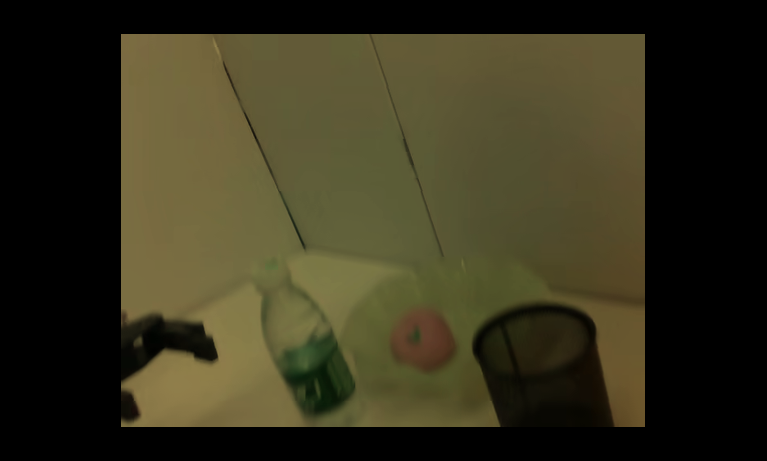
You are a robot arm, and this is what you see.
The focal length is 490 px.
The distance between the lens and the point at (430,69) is 21.5 inches.
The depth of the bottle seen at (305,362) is 17.2 inches.
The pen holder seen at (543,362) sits 15.2 inches from the camera.
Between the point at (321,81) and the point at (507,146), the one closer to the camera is the point at (507,146).
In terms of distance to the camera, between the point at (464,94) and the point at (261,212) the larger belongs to the point at (261,212).
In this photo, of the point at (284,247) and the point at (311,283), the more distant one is the point at (284,247).
